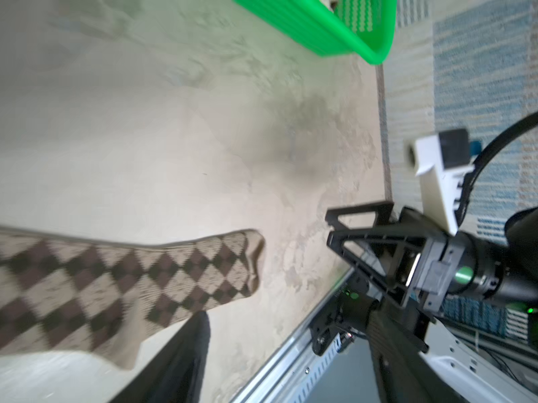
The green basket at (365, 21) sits 16.1 inches from the gripper's fingertips.
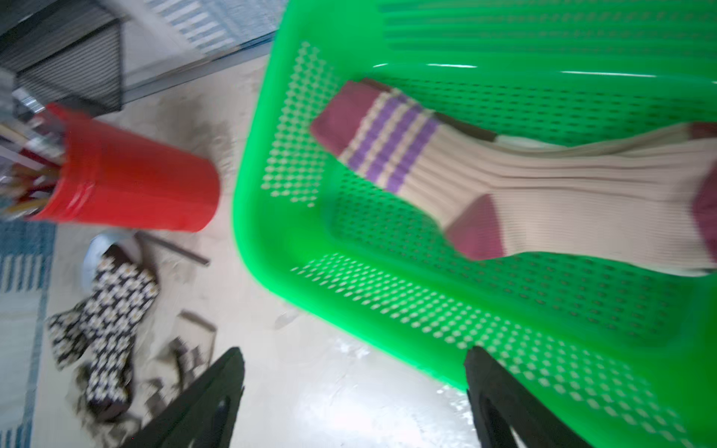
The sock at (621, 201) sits 8.6 inches from the gripper's fingertips.
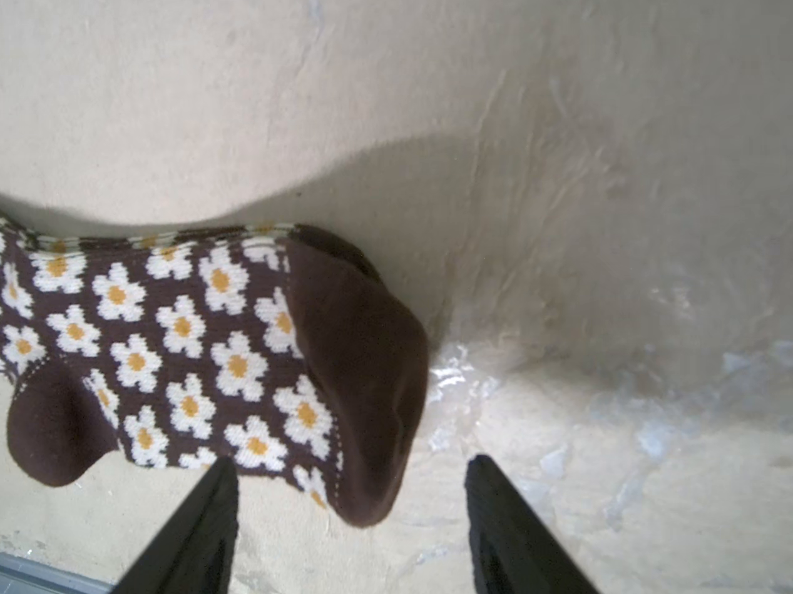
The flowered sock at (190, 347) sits 3.1 inches from the gripper's fingertips.
